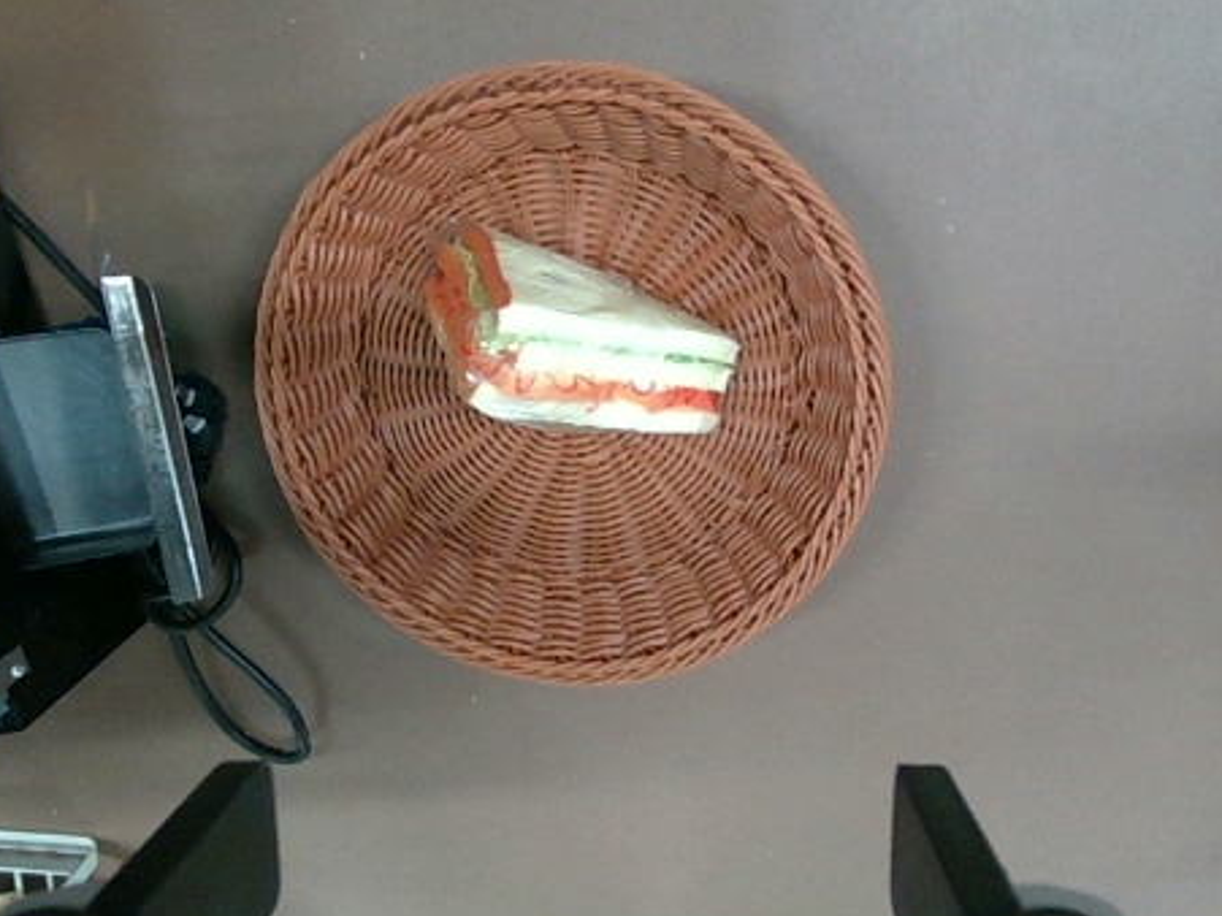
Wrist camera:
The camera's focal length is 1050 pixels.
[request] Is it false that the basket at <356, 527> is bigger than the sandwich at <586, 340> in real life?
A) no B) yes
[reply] A)
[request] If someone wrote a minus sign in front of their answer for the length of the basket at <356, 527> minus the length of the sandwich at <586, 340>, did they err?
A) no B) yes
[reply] B)
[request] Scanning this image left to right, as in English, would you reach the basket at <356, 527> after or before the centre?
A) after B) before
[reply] B)
